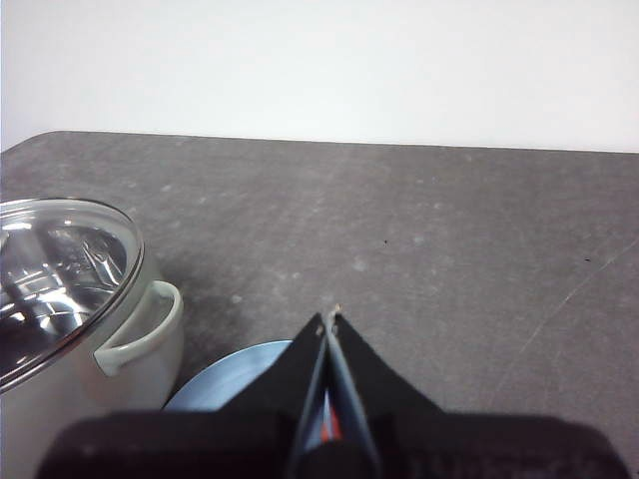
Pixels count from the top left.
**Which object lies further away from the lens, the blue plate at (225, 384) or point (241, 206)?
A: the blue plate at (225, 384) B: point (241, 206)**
B: point (241, 206)

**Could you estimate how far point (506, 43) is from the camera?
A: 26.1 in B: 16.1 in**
A: 26.1 in

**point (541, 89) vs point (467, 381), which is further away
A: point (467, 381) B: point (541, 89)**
B: point (541, 89)

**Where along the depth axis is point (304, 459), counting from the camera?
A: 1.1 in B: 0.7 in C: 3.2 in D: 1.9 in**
C: 3.2 in

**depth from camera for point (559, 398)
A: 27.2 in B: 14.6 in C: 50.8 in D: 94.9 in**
B: 14.6 in

